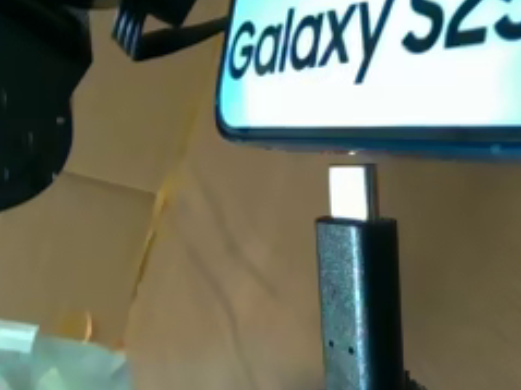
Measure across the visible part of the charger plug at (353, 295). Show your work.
Actual span ~ 1.1 cm
Opposite edges: (320, 297), (399, 293)
Span in pixels = sqrt((399 - 320)**2 + (297 - 293)**2) = 79 px
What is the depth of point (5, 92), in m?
0.196
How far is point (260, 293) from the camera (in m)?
0.517
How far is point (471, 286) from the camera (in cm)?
30.1
